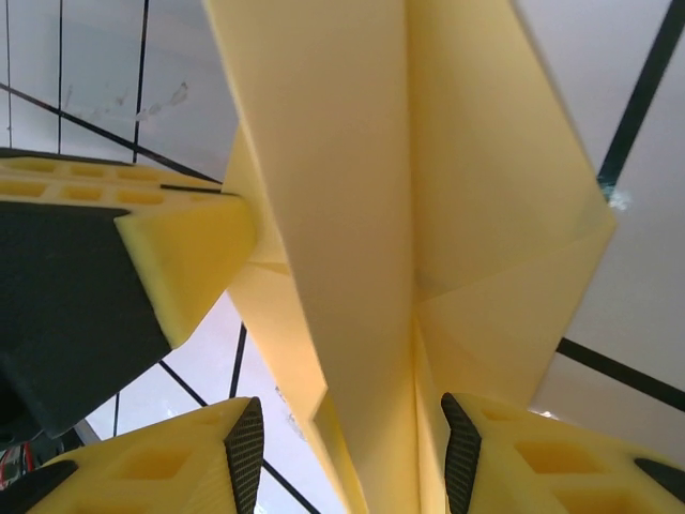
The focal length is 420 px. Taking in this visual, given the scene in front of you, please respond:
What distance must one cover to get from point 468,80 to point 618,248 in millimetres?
51

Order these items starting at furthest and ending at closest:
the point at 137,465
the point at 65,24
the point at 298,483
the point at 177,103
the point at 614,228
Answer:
1. the point at 65,24
2. the point at 177,103
3. the point at 298,483
4. the point at 614,228
5. the point at 137,465

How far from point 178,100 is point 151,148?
31 mm

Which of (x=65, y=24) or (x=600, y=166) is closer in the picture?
(x=600, y=166)

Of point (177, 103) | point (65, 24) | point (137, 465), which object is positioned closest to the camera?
point (137, 465)

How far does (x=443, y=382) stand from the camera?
0.381ft

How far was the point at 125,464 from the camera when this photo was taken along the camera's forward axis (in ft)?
0.21

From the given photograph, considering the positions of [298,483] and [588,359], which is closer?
[588,359]

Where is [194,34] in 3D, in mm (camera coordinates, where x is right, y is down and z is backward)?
(-60, -91, -169)

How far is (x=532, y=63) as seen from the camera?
0.307 feet

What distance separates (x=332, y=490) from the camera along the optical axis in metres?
0.15

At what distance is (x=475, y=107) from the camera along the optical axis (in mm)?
102

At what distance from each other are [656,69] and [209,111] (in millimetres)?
146

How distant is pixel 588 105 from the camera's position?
0.288 ft

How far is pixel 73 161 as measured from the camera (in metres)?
0.12

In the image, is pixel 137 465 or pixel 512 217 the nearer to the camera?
pixel 137 465

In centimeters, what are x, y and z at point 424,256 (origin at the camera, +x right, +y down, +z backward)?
(2.3, -0.1, -11.6)

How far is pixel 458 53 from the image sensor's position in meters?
0.10

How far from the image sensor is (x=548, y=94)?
0.303 feet

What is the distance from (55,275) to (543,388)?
110 millimetres

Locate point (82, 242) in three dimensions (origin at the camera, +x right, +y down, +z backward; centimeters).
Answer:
(-5.2, -0.4, -8.4)

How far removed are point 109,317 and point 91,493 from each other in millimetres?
44
